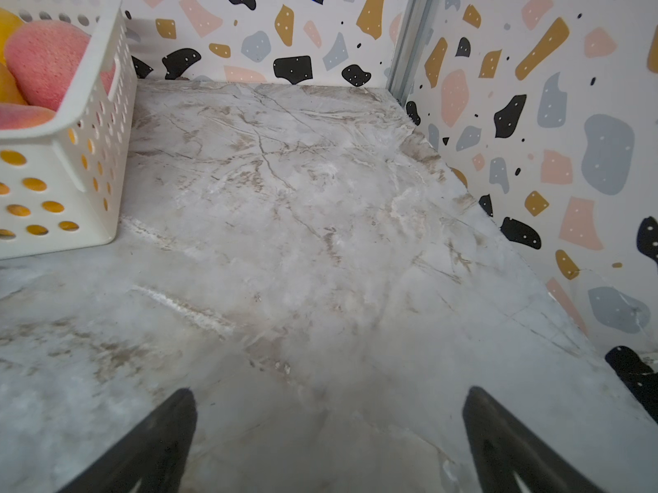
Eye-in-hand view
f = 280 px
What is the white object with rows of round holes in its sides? A plastic basket.
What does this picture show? A mostly bare marble-patterned surface with terrazzo-patterned panels behind it, a holed container of round, fruit-like items at the left, and two dark gripper fingers at the bottom.
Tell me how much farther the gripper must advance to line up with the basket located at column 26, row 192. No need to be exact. 73 millimetres
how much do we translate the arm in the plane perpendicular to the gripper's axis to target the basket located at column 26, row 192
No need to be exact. 155 millimetres left, then 47 millimetres up
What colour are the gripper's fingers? The gripper's fingers are black or very dark grey.
